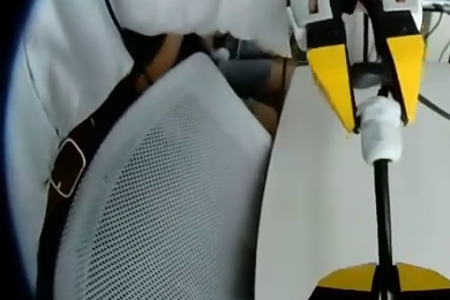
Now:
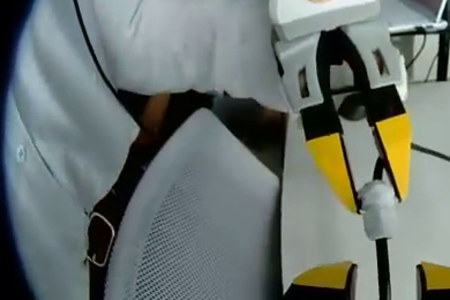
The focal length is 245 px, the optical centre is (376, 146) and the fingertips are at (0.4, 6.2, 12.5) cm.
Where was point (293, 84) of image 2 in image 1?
[302, 4]
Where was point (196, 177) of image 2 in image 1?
[183, 120]
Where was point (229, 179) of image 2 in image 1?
[216, 127]
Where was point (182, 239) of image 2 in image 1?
[156, 182]
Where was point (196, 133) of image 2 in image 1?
[191, 75]
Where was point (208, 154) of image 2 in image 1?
[199, 98]
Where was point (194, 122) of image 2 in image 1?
[190, 65]
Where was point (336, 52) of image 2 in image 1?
out of view
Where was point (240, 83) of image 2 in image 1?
[246, 24]
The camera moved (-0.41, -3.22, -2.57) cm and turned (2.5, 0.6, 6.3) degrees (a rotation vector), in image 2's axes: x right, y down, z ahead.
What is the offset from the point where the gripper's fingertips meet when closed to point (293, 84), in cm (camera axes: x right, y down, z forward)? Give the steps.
Same point in image 1: (302, 4)
Lens distortion: too large to triangulate
Estimated depth ≈ 15.1 cm
Right of the camera ≈ -5.4 cm
Down from the camera ≈ -4.1 cm
From the fingertips = (right, down, depth) - fingertips = (-5.4, -4.1, 15.1) - (0.4, 6.2, 12.5) = (-5.8, -10.3, 2.6) cm
Between the fingers? no
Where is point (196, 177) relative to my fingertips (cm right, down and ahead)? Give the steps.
Same point in image 1: (183, 120)
Lens distortion: too large to triangulate
Estimated depth ≈ 22.4 cm
Right of the camera ≈ -20.5 cm
Down from the camera ≈ 3.5 cm
From the fingertips = (right, down, depth) - fingertips = (-20.5, 3.5, 22.4) - (0.4, 6.2, 12.5) = (-20.9, -2.7, 9.9) cm
Between the fingers? no
